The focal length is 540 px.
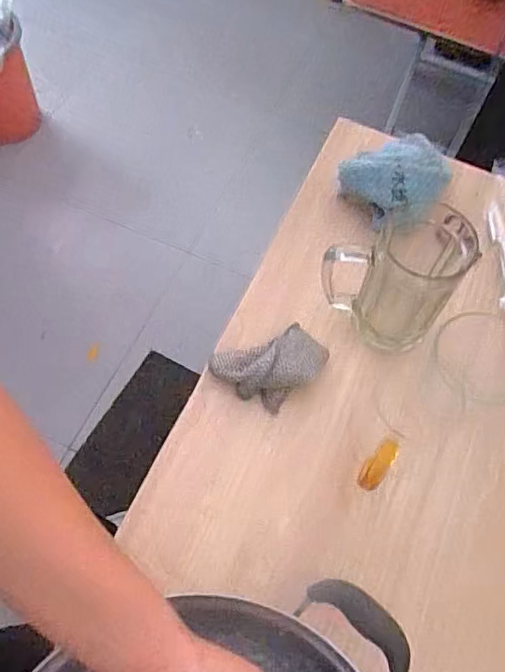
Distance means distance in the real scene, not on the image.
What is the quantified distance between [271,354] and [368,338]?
0.349 feet

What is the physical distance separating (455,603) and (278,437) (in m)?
0.200

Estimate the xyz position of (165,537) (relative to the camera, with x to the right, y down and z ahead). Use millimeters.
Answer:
(-72, 168, 440)

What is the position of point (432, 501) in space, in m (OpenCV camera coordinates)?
(0.159, 0.146, 0.461)

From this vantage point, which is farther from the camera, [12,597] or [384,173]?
[384,173]

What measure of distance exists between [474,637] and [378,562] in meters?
0.094

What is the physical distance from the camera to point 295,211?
60.3 centimetres

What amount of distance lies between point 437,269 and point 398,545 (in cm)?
23.4

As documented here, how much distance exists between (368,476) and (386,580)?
9.5 cm

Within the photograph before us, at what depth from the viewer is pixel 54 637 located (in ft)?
0.898

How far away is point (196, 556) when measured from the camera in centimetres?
43.4

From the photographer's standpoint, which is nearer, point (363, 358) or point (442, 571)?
point (442, 571)

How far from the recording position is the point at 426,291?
17.51 inches

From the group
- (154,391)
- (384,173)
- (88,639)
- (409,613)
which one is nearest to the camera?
(88,639)

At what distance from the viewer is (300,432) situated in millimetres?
483

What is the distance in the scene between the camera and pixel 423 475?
46.7cm

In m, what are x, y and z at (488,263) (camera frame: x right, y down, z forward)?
(0.255, -0.078, 0.577)

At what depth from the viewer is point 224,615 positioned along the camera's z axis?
13.97 inches

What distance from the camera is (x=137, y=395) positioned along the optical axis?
1.270 m

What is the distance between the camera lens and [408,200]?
1.880ft

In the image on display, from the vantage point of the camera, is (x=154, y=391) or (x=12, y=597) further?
(x=154, y=391)

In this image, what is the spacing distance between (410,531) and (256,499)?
5.31 inches

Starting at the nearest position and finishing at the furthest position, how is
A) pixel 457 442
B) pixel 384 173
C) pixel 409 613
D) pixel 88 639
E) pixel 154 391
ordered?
1. pixel 88 639
2. pixel 409 613
3. pixel 457 442
4. pixel 384 173
5. pixel 154 391
